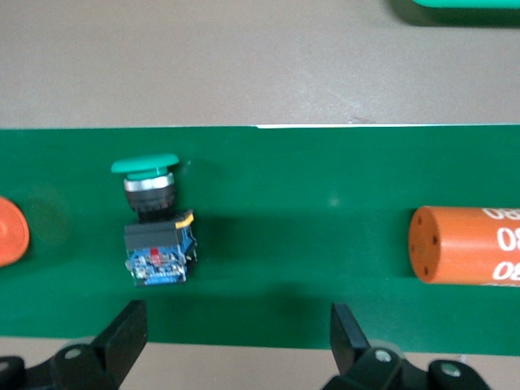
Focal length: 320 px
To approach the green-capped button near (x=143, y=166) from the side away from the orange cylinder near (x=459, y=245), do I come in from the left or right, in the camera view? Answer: left
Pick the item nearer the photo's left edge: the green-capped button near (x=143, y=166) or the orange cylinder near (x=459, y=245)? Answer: the green-capped button
